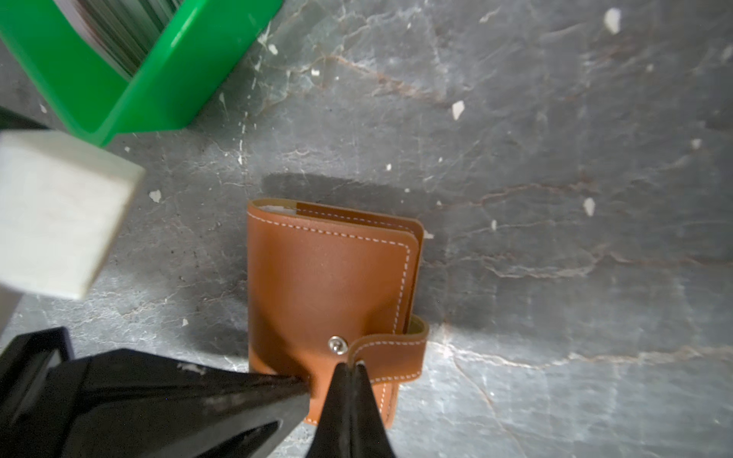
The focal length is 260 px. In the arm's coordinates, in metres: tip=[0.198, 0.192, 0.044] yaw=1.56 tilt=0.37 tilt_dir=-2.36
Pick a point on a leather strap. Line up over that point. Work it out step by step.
Leather strap: pixel (390, 353)
Where the gripper would land: (357, 348)
Error right in the image ≈ 0.015 m
Error up in the image ≈ 0.004 m
Image right, in the arm's axes = (cos(yaw), sin(yaw)) = (cos(1.56), sin(1.56)) = (0.011, 1.000)
Image up, in the arm's axes = (-sin(yaw), cos(yaw)) = (-1.000, 0.011)
Move = error right × image right + error up × image up = 0.015 × (0.011, 1.000) + 0.004 × (-1.000, 0.011) = (-0.004, 0.015) m
Target = tip + move = (0.198, 0.192) + (-0.004, 0.015) = (0.194, 0.207) m
Distance to move = √((-0.004)² + 0.015²) = 0.016 m
Lined up to begin with (within 0.02 m)? 0.016 < 0.02, so yes
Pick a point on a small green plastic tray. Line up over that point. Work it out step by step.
Small green plastic tray: pixel (159, 91)
Where the gripper would land: (357, 348)
Error right in the image ≈ -0.068 m
Error up in the image ≈ 0.095 m
Image right, in the arm's axes = (cos(yaw), sin(yaw)) = (cos(1.56), sin(1.56)) = (0.011, 1.000)
Image up, in the arm's axes = (-sin(yaw), cos(yaw)) = (-1.000, 0.011)
Move = error right × image right + error up × image up = -0.068 × (0.011, 1.000) + 0.095 × (-1.000, 0.011) = (-0.096, -0.067) m
Target = tip + move = (0.198, 0.192) + (-0.096, -0.067) = (0.102, 0.125) m
Distance to move = √((-0.096)² + (-0.067)²) = 0.117 m
Lined up to begin with (within 0.02 m)? 0.117 ≥ 0.02, so no
